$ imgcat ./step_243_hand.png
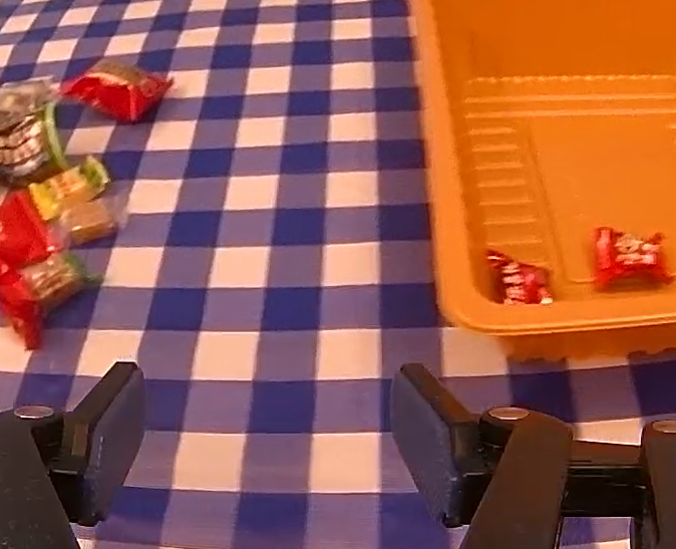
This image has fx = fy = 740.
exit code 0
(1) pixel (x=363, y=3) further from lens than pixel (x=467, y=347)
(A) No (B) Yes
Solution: B
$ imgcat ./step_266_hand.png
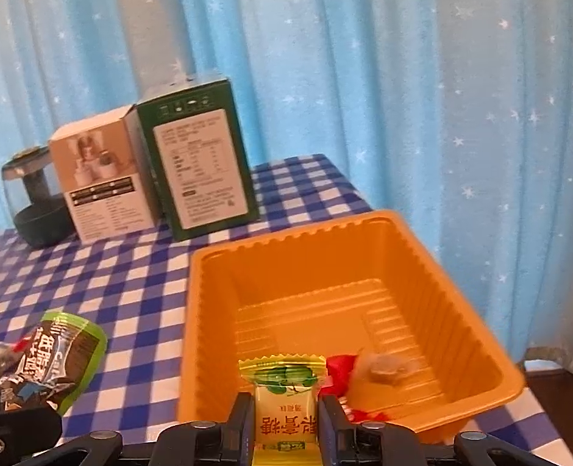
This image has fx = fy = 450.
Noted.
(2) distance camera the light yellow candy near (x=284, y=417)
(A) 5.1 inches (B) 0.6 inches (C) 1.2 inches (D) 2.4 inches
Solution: A
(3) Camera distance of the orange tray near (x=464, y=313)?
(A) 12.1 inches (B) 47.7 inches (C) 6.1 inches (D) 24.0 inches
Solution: A
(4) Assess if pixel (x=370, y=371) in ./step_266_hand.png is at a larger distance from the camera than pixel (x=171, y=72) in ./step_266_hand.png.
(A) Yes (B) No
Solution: B
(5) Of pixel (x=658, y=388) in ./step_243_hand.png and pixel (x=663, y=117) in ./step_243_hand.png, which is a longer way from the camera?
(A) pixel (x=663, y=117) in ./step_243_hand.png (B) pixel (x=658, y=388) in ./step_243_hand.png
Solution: A
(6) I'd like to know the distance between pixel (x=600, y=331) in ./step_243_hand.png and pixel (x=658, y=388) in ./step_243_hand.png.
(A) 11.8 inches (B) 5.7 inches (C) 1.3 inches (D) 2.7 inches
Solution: D
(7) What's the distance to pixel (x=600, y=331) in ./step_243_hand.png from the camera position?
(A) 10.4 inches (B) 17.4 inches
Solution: A
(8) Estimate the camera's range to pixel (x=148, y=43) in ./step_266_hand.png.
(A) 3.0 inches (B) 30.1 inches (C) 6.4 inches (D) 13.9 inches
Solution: B
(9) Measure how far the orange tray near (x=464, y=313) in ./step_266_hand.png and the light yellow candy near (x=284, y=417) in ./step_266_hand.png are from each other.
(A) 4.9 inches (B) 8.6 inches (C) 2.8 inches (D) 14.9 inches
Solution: B
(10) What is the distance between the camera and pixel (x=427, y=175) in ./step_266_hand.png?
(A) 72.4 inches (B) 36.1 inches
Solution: B
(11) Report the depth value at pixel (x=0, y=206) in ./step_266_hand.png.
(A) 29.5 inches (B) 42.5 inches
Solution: B
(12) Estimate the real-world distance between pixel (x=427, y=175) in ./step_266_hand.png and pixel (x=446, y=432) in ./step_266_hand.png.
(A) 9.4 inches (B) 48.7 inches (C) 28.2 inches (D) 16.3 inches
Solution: C
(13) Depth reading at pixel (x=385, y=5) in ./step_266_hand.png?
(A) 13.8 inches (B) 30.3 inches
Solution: B
